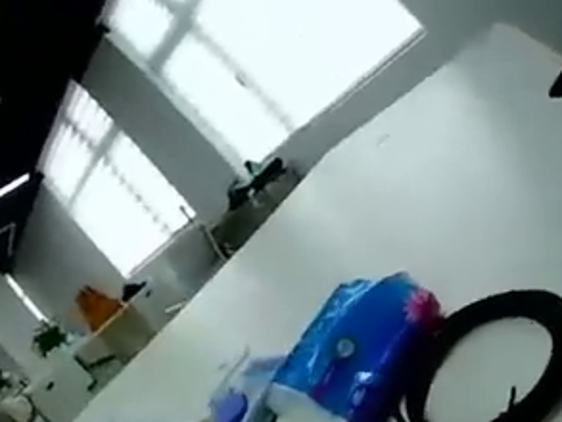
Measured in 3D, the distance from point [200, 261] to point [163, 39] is 1.650 m.
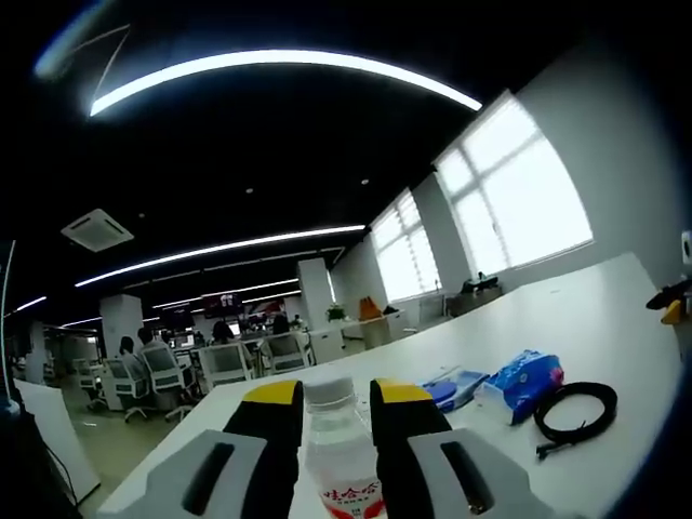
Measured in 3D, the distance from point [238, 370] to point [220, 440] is 2.594 m.
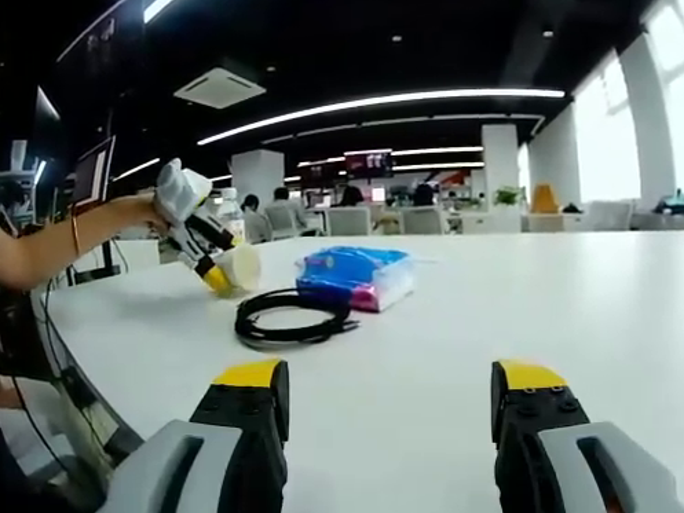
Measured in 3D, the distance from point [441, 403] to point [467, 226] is 3.201 m.
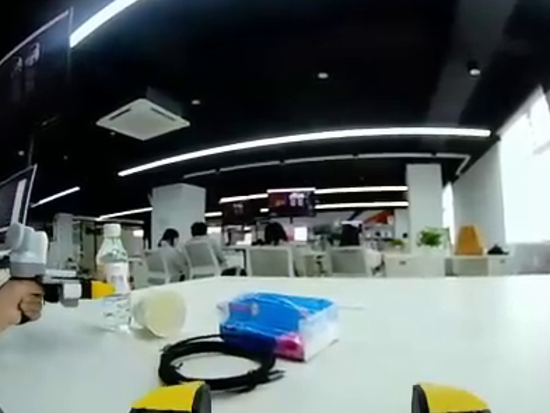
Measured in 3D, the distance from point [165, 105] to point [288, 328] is 3.385 m.
